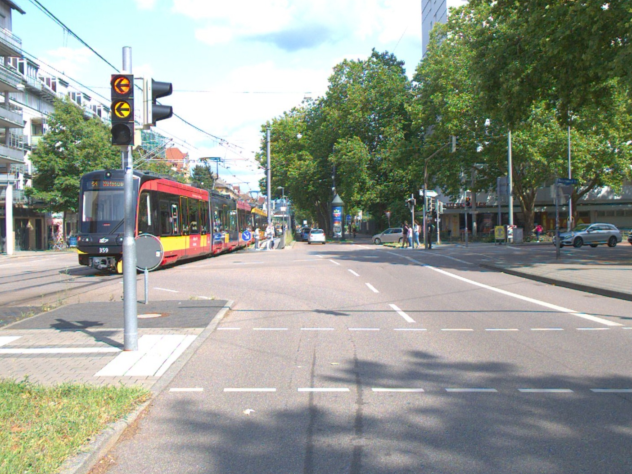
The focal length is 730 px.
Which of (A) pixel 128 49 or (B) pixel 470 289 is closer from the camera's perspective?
(A) pixel 128 49

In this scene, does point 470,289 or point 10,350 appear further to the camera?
point 470,289

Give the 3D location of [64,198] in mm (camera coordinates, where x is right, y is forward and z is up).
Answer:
(-22846, 65665, 3346)

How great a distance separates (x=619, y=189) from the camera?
66406 millimetres

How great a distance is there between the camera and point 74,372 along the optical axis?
750cm

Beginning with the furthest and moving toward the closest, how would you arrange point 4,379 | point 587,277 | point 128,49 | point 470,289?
point 587,277, point 470,289, point 128,49, point 4,379

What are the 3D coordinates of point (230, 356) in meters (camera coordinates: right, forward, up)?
(-1.00, 8.55, -1.34)

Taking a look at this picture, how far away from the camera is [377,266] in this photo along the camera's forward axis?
27.9 metres

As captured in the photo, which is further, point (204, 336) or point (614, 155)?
point (614, 155)

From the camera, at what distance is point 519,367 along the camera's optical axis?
783 cm

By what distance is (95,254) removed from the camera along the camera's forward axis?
24.2m

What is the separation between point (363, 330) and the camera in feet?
35.0

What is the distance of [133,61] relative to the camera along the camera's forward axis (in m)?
8.75

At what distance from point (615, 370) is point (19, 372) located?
247 inches

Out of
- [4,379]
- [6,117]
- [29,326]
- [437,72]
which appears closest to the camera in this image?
[4,379]

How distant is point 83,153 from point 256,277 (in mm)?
47867

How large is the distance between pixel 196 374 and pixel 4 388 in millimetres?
1866

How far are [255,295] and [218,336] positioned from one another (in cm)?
632

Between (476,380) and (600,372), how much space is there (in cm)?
142

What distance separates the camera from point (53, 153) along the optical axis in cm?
6763

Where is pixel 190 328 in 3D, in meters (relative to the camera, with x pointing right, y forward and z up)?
(-1.82, 10.55, -1.27)

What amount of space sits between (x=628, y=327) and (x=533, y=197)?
60.1 m

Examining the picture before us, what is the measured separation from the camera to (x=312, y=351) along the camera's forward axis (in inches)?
344
